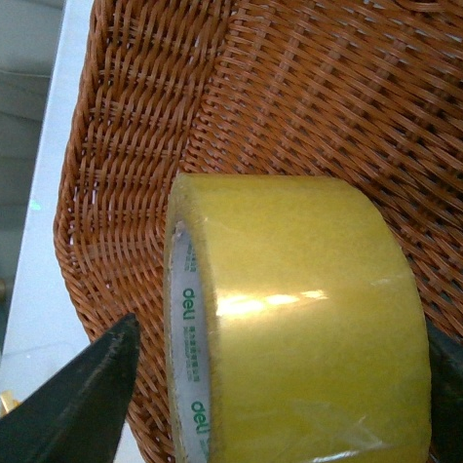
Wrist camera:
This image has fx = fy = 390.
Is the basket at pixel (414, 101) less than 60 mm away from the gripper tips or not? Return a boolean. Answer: False
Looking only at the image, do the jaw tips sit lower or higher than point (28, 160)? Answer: Lower
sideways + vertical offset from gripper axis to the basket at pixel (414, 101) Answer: Right: 5.5 cm, up: 4.3 cm
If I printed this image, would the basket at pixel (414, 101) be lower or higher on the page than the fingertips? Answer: Higher
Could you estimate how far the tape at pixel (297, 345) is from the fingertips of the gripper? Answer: 2.5 cm
